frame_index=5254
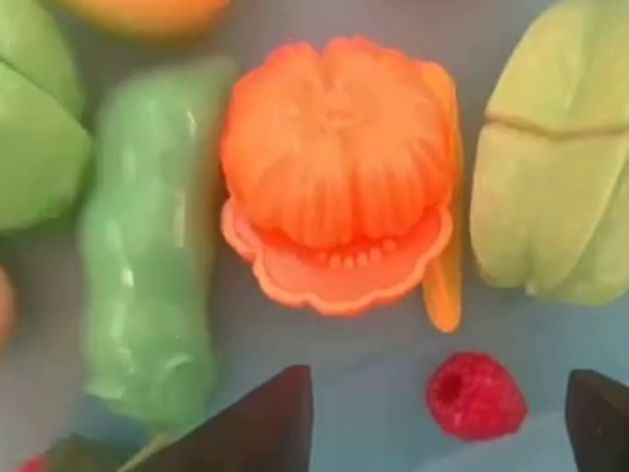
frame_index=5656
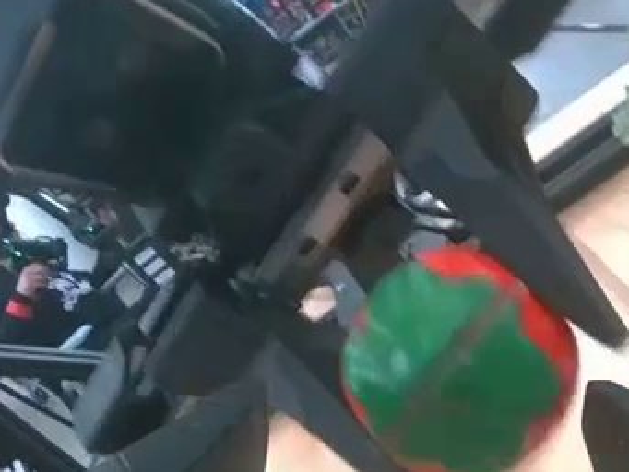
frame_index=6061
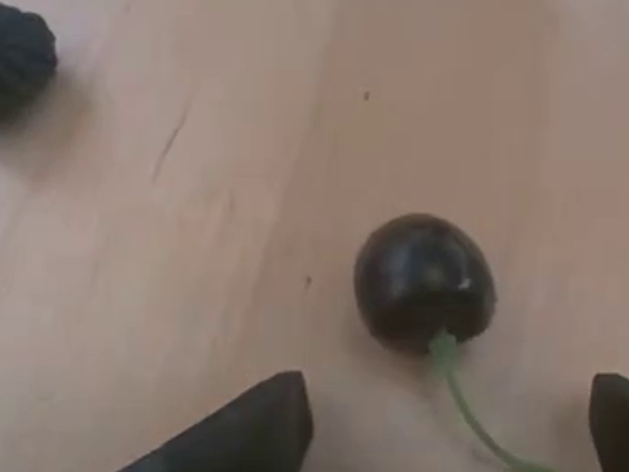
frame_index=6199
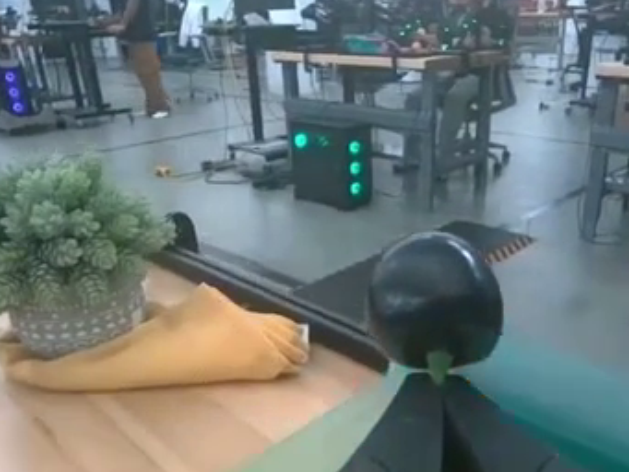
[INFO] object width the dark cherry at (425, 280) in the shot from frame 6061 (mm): 23
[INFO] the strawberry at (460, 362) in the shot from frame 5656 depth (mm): 100
